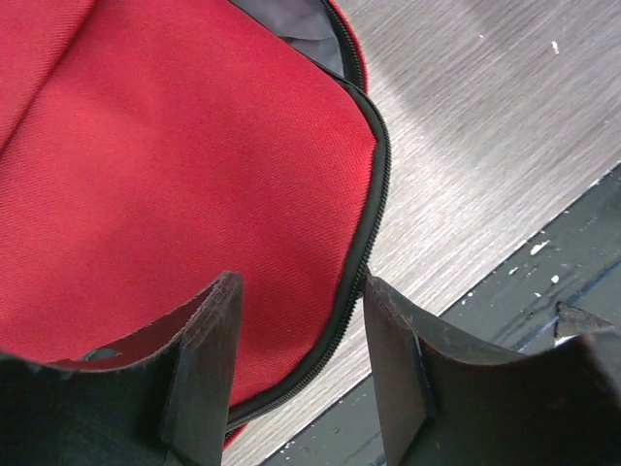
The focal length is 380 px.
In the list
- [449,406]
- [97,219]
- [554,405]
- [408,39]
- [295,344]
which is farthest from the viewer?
[408,39]

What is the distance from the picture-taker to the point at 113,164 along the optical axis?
0.584 ft

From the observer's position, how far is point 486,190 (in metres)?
0.26

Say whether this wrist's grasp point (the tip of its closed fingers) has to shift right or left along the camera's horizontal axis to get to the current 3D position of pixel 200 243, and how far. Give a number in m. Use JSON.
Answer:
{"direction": "left", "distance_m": 0.045}

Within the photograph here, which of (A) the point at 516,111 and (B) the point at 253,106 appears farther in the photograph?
(A) the point at 516,111

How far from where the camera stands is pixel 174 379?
69 millimetres

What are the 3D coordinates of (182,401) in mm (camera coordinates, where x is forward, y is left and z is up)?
(74, 25, -32)

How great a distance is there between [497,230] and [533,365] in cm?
25.1

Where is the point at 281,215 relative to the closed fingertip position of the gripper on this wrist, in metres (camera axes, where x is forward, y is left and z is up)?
(0.004, 0.009, 0.026)

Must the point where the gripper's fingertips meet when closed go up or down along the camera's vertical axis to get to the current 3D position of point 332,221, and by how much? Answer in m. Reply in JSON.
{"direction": "up", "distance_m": 0.023}

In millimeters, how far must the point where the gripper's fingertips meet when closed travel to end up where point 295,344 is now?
25

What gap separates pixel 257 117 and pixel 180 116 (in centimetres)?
3.8

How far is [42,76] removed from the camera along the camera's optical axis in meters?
0.17

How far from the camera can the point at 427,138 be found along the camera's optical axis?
0.25 meters

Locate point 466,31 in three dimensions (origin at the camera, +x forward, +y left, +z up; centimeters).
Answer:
(24.6, -10.1, 13.3)

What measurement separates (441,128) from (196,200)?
0.564ft

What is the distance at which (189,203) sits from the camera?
167 mm

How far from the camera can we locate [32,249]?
0.553 ft

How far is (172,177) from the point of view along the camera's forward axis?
0.17 m

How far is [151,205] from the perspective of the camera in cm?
17.0

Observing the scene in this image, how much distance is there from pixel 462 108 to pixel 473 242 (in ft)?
0.30

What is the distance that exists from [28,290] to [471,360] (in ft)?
0.61

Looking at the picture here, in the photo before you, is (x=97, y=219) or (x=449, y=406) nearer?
(x=449, y=406)

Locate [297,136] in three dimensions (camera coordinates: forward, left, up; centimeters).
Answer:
(15.4, 0.6, 4.0)

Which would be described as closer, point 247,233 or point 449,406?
point 449,406

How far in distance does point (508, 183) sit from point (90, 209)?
0.26m

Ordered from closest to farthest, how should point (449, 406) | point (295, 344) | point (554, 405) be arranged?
point (554, 405)
point (449, 406)
point (295, 344)
